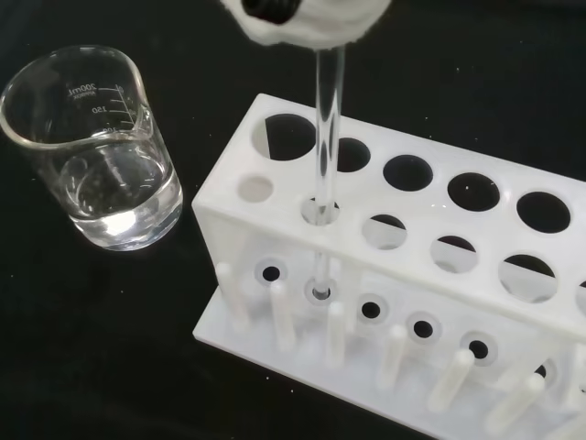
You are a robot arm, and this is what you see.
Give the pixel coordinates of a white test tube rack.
(430, 275)
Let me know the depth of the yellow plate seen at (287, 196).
I can't find the yellow plate in this picture.
